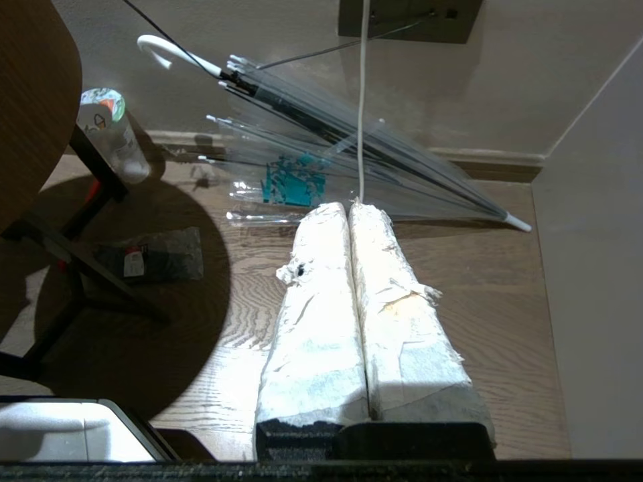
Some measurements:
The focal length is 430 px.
the spot at pixel <342, 250> camera range (cm) = 10.2
the spot at pixel <388, 403> camera range (cm) = 7.4
the spot at pixel <350, 154> camera range (cm) = 67.8
the spot at pixel <207, 214> camera range (cm) = 86.8
the spot at pixel <80, 375> camera range (cm) = 71.5
the spot at pixel <420, 404> camera range (cm) = 7.4
Distance (the spot at pixel <388, 403>, the spot at pixel <342, 250>) (cm) = 3.9
